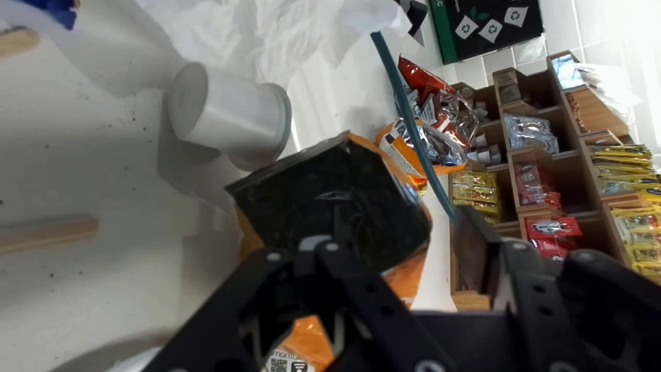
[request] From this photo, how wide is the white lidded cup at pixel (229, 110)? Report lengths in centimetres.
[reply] Best guess: 3.5cm.
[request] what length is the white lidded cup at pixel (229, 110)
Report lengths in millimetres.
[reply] About 59mm, I think.
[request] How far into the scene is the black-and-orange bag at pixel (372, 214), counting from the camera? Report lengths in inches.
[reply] Looks like 6.4in.
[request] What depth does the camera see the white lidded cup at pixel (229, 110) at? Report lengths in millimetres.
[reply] I'd say 170mm.
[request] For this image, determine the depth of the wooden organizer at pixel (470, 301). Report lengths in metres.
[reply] About 0.665m.
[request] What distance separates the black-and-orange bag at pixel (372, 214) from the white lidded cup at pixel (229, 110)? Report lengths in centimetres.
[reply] The distance is about 7.9cm.
